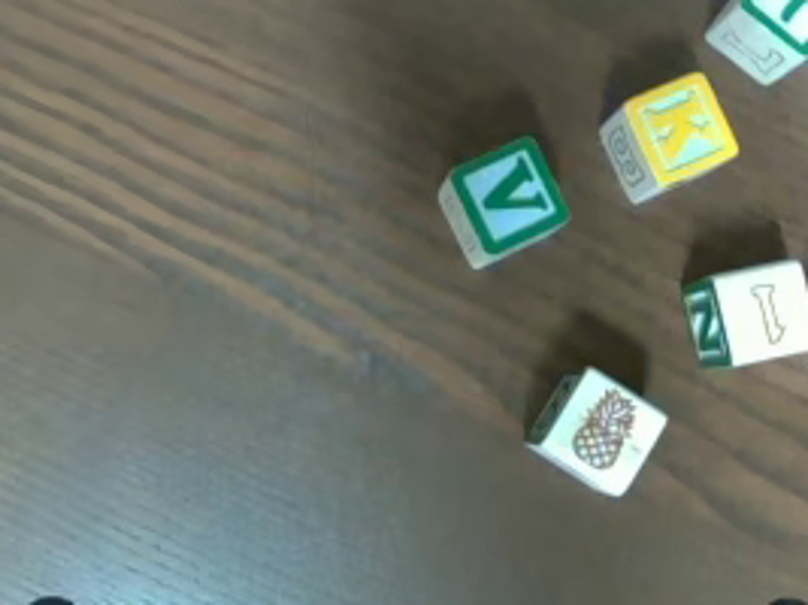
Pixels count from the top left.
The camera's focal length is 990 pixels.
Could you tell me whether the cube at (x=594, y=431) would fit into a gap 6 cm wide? Yes
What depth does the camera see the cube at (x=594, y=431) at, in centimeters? 30.4 cm
